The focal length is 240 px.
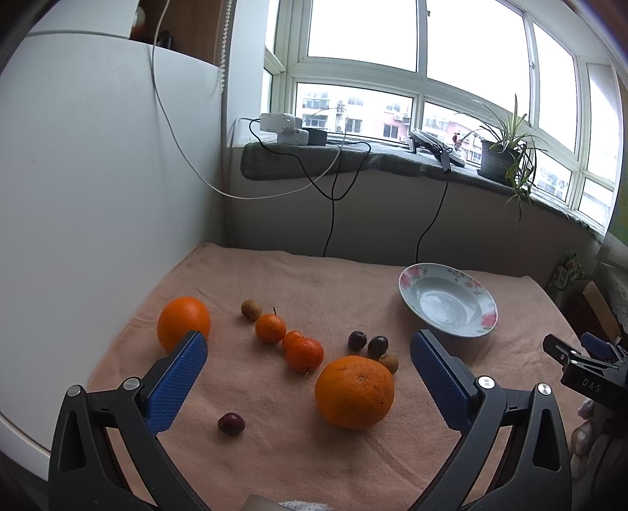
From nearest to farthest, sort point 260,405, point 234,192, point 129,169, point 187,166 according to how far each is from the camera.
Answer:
point 260,405 → point 129,169 → point 187,166 → point 234,192

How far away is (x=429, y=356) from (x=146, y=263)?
367 millimetres

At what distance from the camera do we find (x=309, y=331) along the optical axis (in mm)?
305

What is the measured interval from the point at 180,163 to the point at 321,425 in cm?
43.5

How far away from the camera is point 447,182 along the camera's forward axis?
0.490 m

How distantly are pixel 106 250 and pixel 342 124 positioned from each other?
126.1cm

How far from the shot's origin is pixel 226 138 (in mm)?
494

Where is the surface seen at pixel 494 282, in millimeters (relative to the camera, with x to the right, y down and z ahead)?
(411, 46, 418)

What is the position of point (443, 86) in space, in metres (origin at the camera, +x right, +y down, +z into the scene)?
(0.723, -0.941, 0.891)

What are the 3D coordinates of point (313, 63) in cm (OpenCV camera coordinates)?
(1.8, -100.0, 92.2)

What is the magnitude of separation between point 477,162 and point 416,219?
0.996 meters

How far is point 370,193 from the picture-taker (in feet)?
1.718

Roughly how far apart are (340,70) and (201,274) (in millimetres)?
1175

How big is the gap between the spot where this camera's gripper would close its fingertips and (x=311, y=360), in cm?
12.7

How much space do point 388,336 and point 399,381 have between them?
2.87 inches

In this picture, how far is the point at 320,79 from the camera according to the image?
0.980 m

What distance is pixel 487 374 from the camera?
228mm

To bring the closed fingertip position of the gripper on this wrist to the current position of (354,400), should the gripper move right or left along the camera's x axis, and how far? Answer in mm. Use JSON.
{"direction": "right", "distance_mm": 37}

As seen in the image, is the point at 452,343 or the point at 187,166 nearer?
the point at 452,343

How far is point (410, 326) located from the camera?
1.035ft

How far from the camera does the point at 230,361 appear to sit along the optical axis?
252 mm

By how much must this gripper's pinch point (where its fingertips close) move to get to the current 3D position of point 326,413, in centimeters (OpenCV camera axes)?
(1.5, 9.6, 4.8)

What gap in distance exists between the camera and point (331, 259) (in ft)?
1.494

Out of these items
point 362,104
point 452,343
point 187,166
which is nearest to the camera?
point 452,343

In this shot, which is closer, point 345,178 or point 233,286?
point 233,286

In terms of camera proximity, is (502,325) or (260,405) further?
(502,325)

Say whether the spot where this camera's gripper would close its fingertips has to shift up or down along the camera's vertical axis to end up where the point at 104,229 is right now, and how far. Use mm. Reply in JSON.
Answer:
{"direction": "up", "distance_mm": 72}
